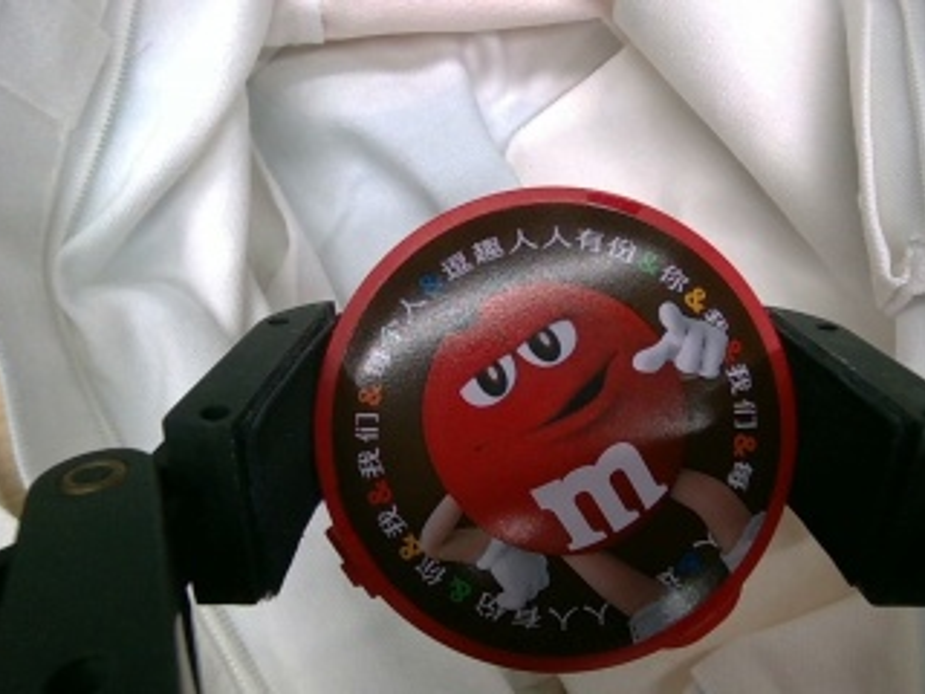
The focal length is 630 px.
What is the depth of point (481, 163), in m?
0.205
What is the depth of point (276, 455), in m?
0.075
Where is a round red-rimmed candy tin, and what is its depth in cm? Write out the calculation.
Location: (556, 420)
Edge pixels: (319, 429), (793, 429)
Size in pixels = 793 - 319 = 474 px
Physical size: about 6.2 cm
Depth = focal length * physical size / size in pixels = 630 * 6.2 / 474 = 8.2 cm
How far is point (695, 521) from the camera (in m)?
0.080
